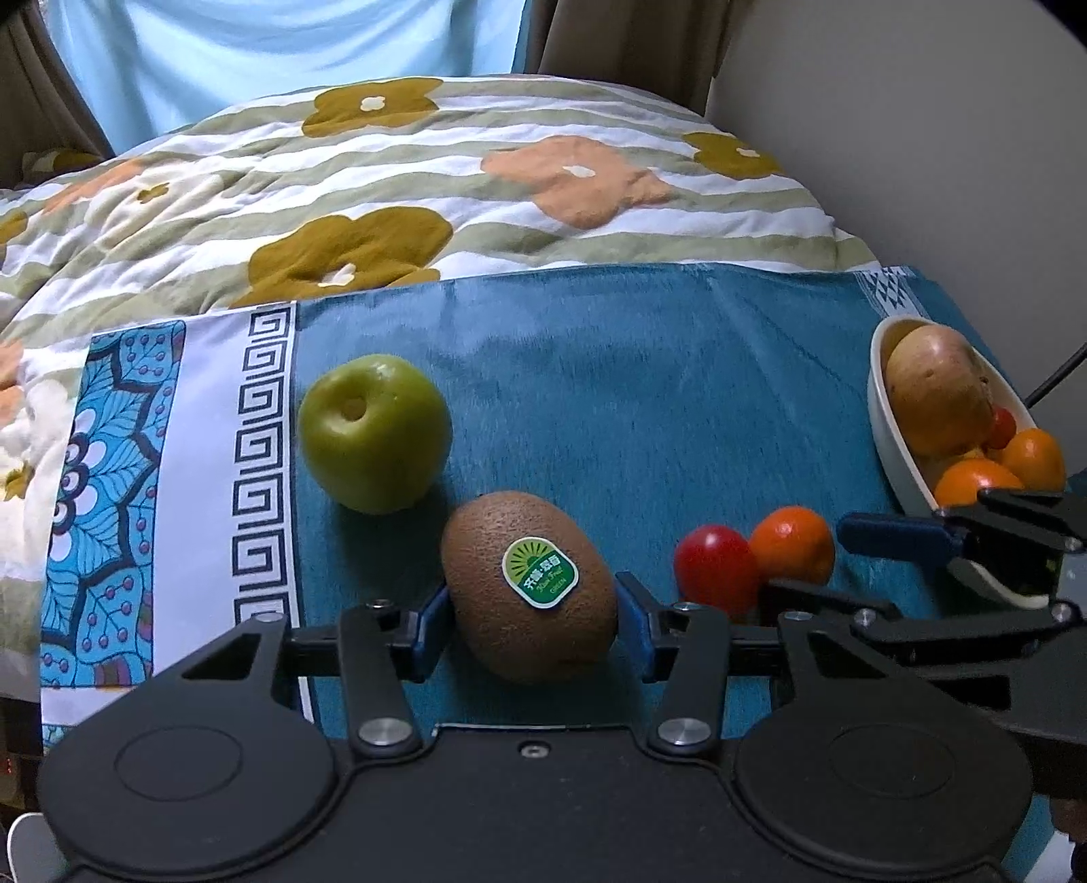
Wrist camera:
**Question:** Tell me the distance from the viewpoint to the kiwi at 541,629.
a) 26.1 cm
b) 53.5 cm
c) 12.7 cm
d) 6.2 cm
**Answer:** c) 12.7 cm

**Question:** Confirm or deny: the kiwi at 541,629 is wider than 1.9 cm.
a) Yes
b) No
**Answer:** a) Yes

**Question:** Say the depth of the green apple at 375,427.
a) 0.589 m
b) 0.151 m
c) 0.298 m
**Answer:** b) 0.151 m

